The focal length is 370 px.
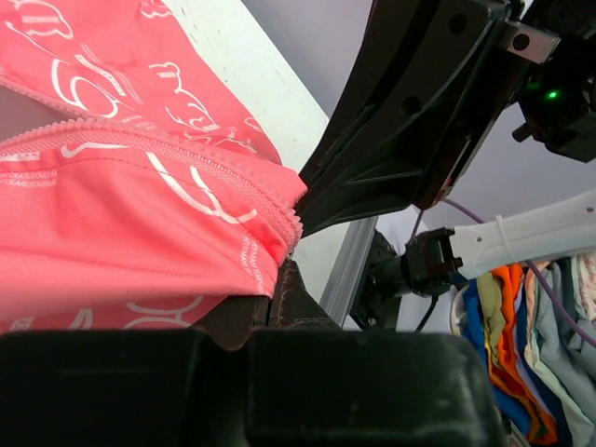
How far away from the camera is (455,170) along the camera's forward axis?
0.185m

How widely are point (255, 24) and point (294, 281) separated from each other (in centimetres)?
63.6

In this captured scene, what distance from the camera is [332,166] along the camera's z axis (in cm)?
16.3

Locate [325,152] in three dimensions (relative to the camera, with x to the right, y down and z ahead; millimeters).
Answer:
(16, -34, 165)

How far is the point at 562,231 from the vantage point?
0.418 m

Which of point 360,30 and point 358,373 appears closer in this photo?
point 358,373

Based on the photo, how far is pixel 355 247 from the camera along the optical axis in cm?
59.0

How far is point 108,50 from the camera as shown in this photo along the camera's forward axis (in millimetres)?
295

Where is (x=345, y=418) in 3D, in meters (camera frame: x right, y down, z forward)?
(0.004, 0.016, 0.029)

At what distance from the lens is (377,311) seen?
56.3cm

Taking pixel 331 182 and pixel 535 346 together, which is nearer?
pixel 331 182

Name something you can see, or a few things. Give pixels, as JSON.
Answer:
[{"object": "jacket", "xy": [121, 214]}, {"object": "zipper teeth", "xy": [185, 148]}]

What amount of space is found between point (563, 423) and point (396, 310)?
427 mm

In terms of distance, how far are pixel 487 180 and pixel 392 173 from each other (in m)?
0.650

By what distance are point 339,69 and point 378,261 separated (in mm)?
379

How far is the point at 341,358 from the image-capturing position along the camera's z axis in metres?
0.032

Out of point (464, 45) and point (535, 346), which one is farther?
point (535, 346)

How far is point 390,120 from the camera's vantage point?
154 mm
